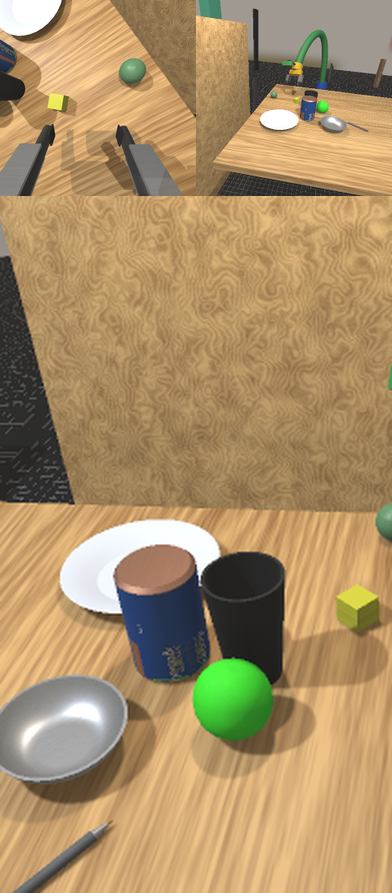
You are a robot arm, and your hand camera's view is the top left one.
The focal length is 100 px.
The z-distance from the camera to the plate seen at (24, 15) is 22.5 centimeters.
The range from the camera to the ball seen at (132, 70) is 16.6 centimeters.
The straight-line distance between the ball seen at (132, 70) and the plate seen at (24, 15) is 28.2 centimeters.
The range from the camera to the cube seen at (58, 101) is 18.3 centimeters.
